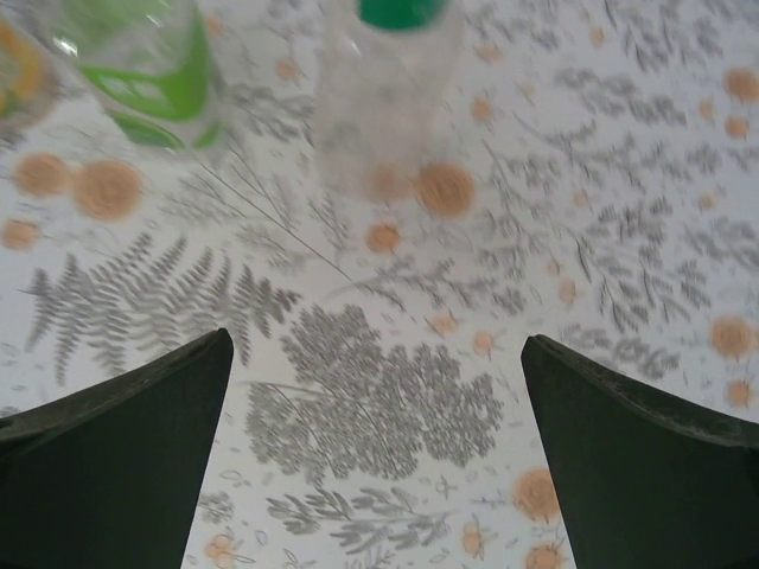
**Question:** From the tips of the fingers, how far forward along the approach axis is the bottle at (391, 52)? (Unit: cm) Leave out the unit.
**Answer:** 9.5

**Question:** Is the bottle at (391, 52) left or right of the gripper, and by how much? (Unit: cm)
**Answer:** right: 0.5

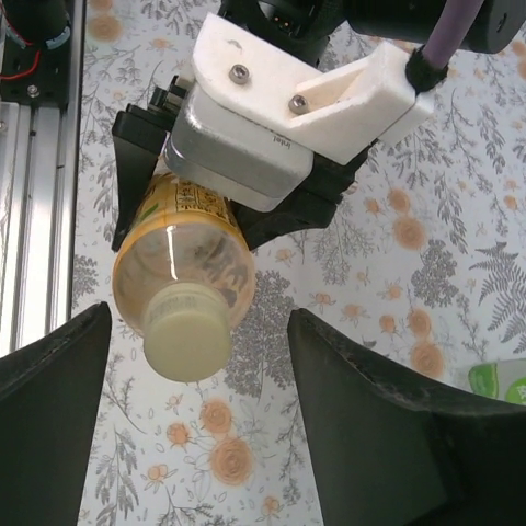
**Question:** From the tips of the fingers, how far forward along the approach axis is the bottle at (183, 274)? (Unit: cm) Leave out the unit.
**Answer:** 1.7

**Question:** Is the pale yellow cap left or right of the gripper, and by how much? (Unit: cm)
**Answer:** left: 0.4

